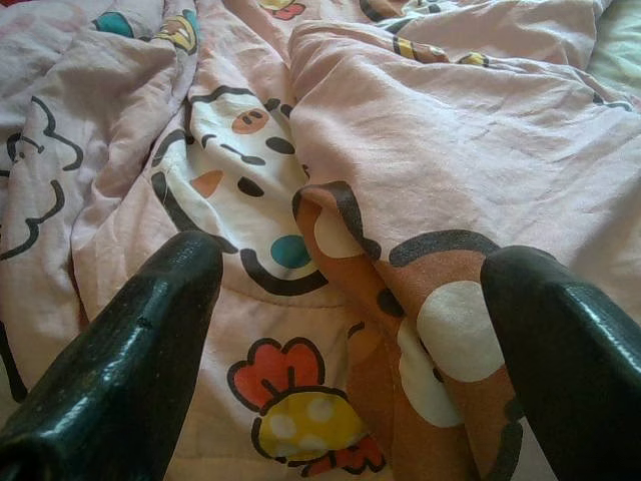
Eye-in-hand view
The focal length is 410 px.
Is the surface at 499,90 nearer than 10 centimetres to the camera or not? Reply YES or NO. NO
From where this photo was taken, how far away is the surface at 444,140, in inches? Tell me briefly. In this image, the depth of the surface at 444,140 is roughly 8.6 inches.
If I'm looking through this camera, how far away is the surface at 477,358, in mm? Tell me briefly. Relative to the camera, the surface at 477,358 sits at a depth of 165 millimetres.
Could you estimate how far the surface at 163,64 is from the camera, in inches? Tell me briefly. The distance from the camera to the surface at 163,64 is 13.0 inches.
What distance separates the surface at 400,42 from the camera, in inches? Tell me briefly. The surface at 400,42 lies at roughly 12.0 inches from the camera.
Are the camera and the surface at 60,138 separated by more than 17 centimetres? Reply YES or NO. YES
